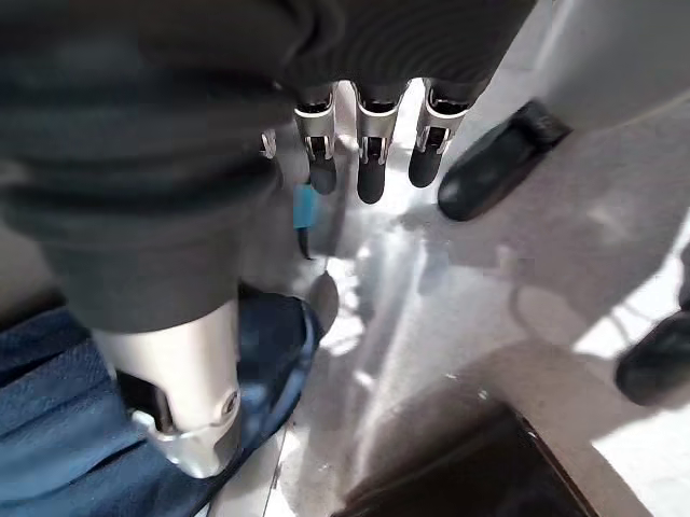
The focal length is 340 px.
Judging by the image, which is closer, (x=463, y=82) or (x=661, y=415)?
(x=463, y=82)

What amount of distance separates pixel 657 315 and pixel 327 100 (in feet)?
1.598

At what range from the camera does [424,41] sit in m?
0.067

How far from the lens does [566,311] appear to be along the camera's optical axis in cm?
42.6

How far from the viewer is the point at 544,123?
0.350m

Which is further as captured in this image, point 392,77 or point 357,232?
point 357,232

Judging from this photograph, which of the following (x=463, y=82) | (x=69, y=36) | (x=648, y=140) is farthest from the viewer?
(x=648, y=140)

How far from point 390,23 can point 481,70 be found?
0.029 meters

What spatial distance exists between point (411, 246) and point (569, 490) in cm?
31.9

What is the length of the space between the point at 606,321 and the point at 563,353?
6.3 cm

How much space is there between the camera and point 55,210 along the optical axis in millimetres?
52

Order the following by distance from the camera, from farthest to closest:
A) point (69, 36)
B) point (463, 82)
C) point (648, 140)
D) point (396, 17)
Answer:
point (648, 140)
point (463, 82)
point (396, 17)
point (69, 36)

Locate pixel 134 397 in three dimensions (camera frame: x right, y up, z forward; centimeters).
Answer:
(-4.4, -2.8, 7.8)

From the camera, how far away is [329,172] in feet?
0.571

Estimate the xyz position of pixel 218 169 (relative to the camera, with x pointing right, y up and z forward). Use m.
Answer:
(-0.019, 0.018, 0.059)

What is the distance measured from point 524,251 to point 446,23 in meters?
0.439

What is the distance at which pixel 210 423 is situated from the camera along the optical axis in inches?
3.39

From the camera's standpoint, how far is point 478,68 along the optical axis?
78 mm

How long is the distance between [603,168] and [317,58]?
0.486 metres

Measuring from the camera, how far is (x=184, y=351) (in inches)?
2.88

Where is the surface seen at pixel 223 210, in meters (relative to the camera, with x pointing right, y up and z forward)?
(-0.019, 0.012, 0.061)

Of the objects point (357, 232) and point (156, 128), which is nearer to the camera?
point (156, 128)

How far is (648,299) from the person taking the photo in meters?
0.404
